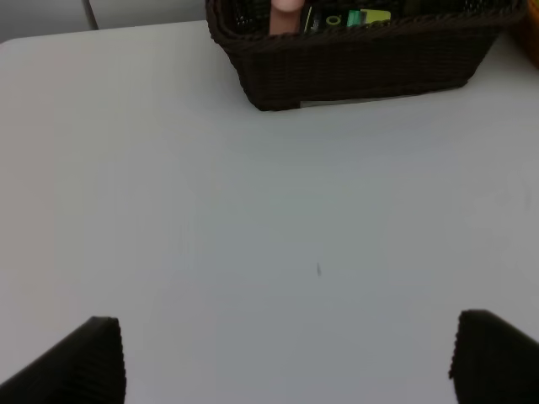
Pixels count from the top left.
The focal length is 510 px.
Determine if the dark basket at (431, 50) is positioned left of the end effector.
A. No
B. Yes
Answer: A
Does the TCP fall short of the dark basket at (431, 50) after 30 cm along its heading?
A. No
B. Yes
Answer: B
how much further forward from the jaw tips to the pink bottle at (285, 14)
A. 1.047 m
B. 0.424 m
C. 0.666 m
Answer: B
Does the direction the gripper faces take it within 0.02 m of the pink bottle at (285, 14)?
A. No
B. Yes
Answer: A
